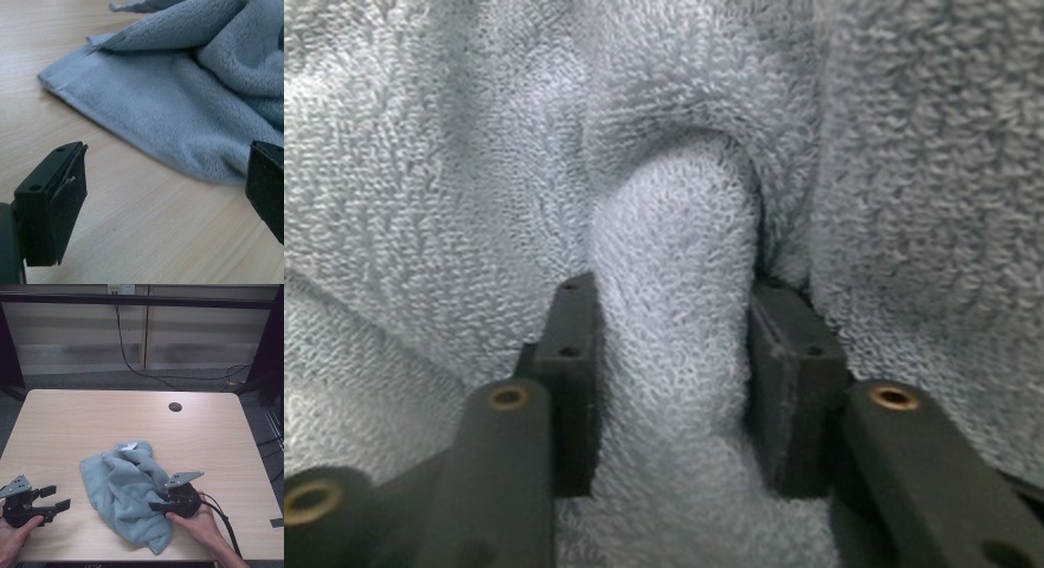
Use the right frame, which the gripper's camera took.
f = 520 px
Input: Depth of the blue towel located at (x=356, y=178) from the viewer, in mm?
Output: Maybe 119 millimetres.
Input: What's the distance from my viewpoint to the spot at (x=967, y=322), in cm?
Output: I'd say 9.3 centimetres.
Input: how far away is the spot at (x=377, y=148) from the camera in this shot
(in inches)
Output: Around 4.8 inches.
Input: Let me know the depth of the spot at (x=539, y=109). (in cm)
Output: Estimated at 13.9 centimetres.
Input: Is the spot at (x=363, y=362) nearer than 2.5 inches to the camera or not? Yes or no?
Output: No.
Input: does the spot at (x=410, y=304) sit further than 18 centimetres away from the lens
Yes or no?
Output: No.
